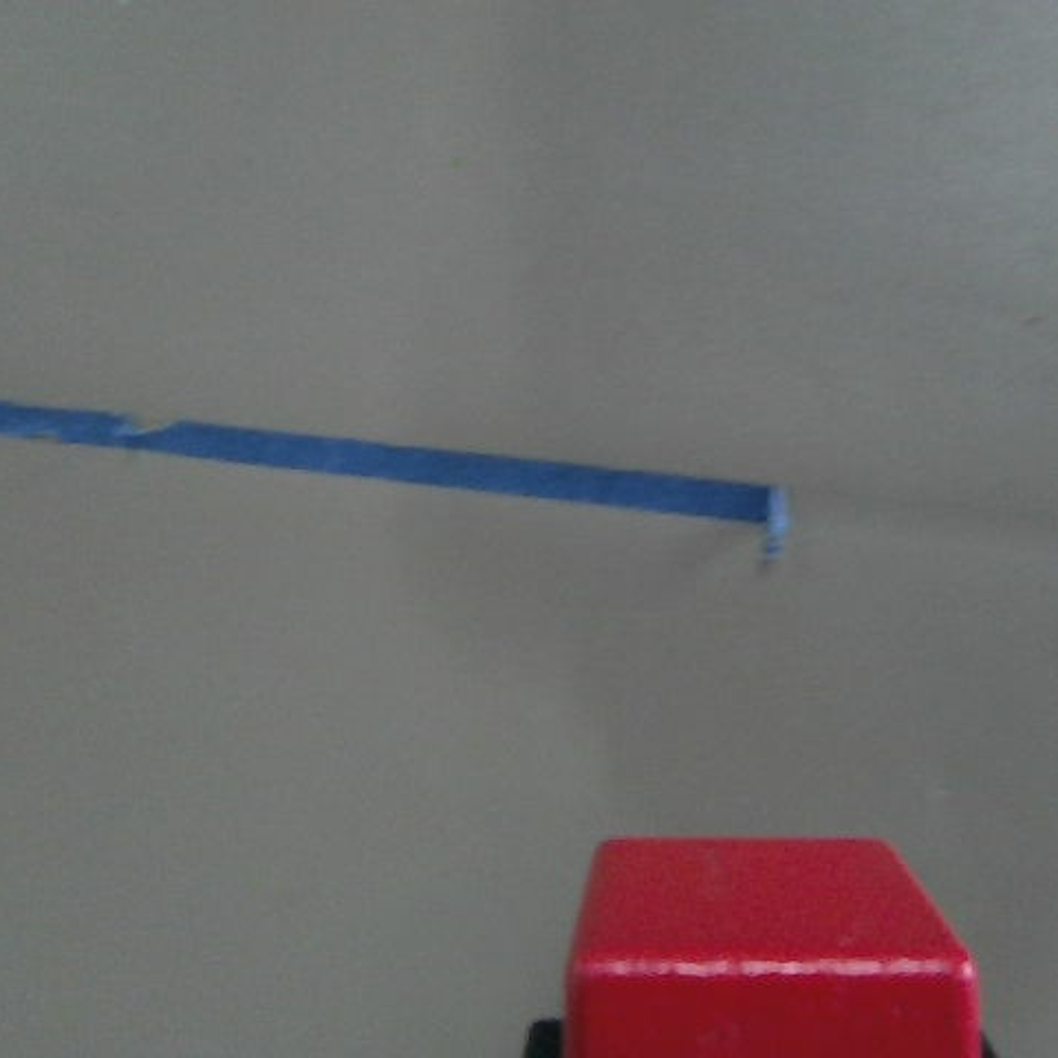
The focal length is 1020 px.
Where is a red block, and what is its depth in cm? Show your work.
Position in the image: (717, 946)
Endpoints: (574, 948), (964, 948)
Size in pixels = 964 - 574 = 390 px
True size ≈ 4.3 cm
Depth = focal length · true size / size in pixels = 1020 · 4.3 / 390 = 11.2 cm
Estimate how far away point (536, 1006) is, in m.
0.26
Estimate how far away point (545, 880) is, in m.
0.26
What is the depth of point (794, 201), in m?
0.26
